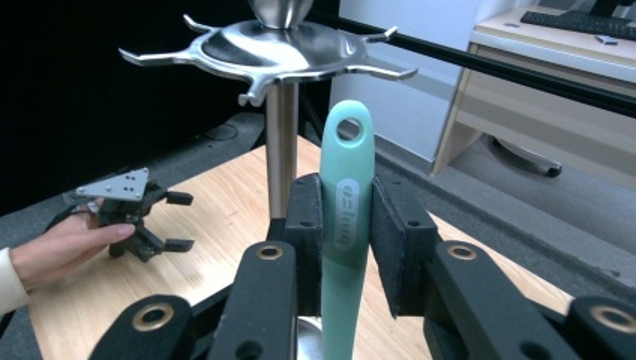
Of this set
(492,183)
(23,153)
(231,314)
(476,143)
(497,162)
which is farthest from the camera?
(476,143)

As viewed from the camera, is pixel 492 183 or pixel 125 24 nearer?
pixel 125 24

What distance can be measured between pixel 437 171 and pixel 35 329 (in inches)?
65.82

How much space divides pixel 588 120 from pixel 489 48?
1.470ft

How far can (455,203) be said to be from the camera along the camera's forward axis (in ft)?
5.189

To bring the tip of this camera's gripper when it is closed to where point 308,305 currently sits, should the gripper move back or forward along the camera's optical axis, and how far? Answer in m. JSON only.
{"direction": "back", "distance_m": 0.031}

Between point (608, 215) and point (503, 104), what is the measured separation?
78.9cm

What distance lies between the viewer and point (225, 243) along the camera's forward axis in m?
0.556

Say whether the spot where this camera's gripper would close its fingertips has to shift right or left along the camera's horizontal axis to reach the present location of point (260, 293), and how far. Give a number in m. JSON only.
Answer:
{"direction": "left", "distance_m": 0.019}

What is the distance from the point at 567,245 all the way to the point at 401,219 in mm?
1686

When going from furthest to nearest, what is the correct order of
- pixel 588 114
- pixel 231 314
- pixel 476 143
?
pixel 476 143 → pixel 588 114 → pixel 231 314

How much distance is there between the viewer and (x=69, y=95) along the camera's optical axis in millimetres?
1263

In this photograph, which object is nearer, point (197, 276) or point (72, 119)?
point (197, 276)

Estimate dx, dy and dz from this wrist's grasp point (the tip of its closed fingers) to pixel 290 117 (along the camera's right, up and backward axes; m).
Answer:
(-0.024, 0.040, -0.066)

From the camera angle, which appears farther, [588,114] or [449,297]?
[588,114]

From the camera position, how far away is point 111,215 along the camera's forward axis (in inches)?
17.33

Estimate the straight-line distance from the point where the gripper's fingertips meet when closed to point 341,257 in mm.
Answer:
21

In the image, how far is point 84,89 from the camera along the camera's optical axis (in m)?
1.289

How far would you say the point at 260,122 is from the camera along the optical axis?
2.145m

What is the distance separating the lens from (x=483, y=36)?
1286 mm

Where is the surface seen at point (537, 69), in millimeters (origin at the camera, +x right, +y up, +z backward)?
(825, 412, -1211)

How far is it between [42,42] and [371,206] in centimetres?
149.0

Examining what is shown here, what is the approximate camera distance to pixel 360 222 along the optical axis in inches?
4.22

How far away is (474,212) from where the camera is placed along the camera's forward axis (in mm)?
1534

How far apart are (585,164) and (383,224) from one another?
1525 mm

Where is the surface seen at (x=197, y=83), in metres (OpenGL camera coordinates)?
(-0.604, 0.485, -1.636)

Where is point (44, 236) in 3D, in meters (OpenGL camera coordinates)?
(-0.360, -0.075, -0.426)
